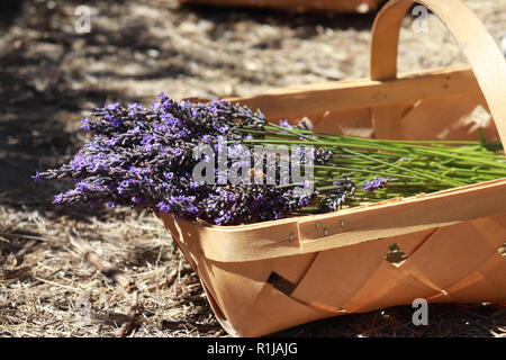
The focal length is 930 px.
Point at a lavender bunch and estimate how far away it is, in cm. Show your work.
Location: (169, 163)
Edge pixels: (36, 174), (315, 192)
Apparent size = √((315 − 36)² + (192 − 174)²) = 280 px
Actual size ≈ 24.0 cm
Distance from the camera = focal length × actual size / apparent size = 930 × 24.0 / 280 = 79.7 cm
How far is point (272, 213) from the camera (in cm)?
81.6
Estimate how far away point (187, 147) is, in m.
0.794
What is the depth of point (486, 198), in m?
0.792
